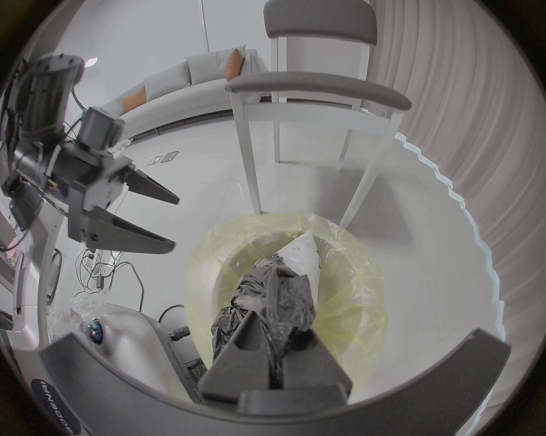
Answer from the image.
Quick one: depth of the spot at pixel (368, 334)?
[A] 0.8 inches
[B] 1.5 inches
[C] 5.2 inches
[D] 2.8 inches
[C]
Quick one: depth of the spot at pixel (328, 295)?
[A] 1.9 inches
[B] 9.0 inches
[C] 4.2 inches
[B]
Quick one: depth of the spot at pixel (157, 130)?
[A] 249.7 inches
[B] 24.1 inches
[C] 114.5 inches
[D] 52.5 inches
[D]
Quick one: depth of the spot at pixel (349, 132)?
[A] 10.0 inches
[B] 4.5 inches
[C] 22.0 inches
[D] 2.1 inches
[C]
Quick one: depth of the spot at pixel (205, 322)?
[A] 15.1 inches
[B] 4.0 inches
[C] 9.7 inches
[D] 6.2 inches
[D]
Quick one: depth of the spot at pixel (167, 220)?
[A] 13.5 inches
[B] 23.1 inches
[B]
